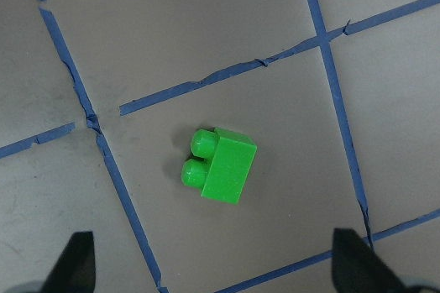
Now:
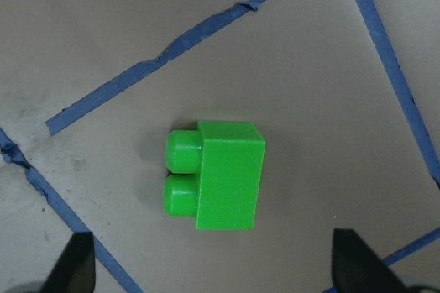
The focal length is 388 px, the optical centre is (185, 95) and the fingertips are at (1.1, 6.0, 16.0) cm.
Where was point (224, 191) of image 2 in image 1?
[224, 174]
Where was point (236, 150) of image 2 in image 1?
[238, 148]
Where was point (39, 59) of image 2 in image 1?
[128, 65]
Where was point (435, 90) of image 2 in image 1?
[367, 141]
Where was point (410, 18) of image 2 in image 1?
[358, 92]
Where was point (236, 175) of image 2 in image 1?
[234, 165]
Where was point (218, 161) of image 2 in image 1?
[225, 154]
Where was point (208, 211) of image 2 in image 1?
[211, 186]
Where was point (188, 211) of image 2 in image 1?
[199, 183]
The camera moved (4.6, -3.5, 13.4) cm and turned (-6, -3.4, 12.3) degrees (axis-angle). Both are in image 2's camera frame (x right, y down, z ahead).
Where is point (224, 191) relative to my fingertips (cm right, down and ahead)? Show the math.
Same point in image 1: (224, 174)
Lens distortion: small
Without the rotation = (224, 174) rotated by (6, 3.4, -12.3) degrees = (258, 121)
Shift in y = 121 - 191 = -70 px
Pixels from centre = 121 - 95 = 26 px
Depth = (focal length · move down - pixels from centre · move ahead) / shift = (388 · (-3.5) - 26 · 13.4) / (-70) = (-1358 - 348.4) / (-70) = -1706.4 / (-70) = 24.4 cm
Right of the camera = (x - centre x) · depth / focal length = (224 - 185) · 24.4 / 388 = 2.5 cm
Down from the camera = (y - centre y) · depth / focal length = (191 - 95) · 24.4 / 388 = 6.0 cm
Offset = (right, down, depth) - fingertips = (2.5, 6.0, 24.4) - (1.1, 6.0, 16.0) = (1.4, 0.0, 8.4) cm
Between the fingers? no
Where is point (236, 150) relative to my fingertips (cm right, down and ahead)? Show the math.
Same point in image 1: (238, 148)
Lens distortion: small
Without the rotation = (238, 148) rotated by (6, 3.4, -12.3) degrees = (267, 93)
Shift in y = 93 - 150 = -57 px
Pixels from centre = 93 - 95 = -2 px
Depth = (focal length · move down - pixels from centre · move ahead) / shift = (388 · (-3.5) - (-2) · 13.4) / (-57) = (-1358 - (-26.8)) / (-57) = -1331.2 / (-57) = 23.4 cm
Right of the camera = (x - centre x) · depth / focal length = (236 - 185) · 23.4 / 388 = 3.1 cm
Down from the camera = (y - centre y) · depth / focal length = (150 - 95) · 23.4 / 388 = 3.3 cm
Offset = (right, down, depth) - fingertips = (3.1, 3.3, 23.4) - (1.1, 6.0, 16.0) = (2.0, -2.7, 7.4) cm
Between the fingers? no
